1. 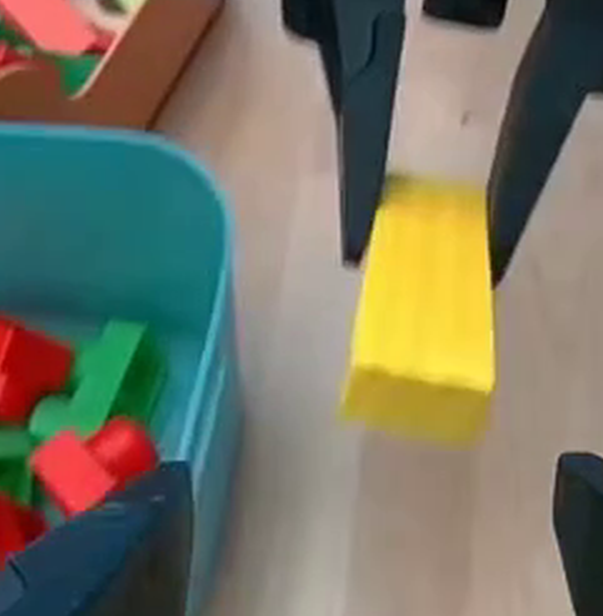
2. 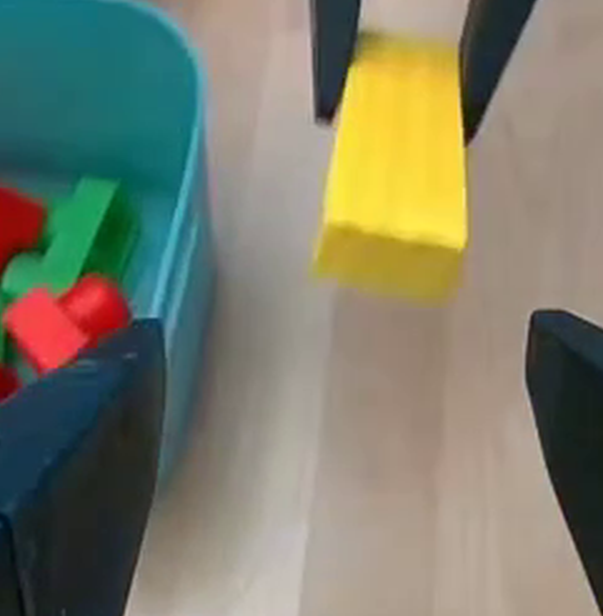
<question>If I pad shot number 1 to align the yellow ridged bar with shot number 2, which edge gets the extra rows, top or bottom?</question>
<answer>bottom</answer>
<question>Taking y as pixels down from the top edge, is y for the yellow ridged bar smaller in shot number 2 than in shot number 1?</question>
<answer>yes</answer>
